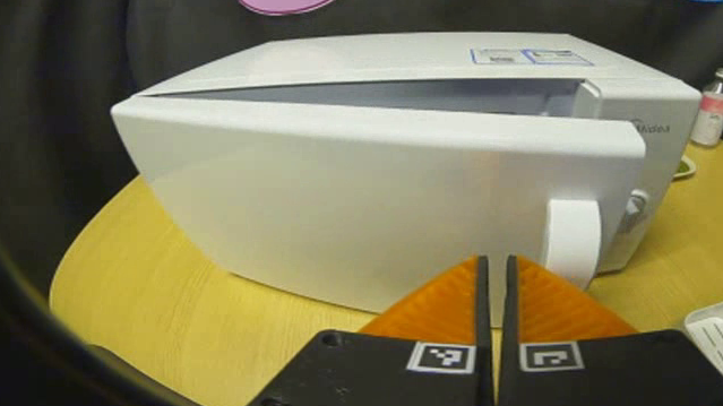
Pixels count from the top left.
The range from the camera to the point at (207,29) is 24.2 in.
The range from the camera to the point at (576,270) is 5.4 in.
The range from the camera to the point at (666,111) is 5.7 in.
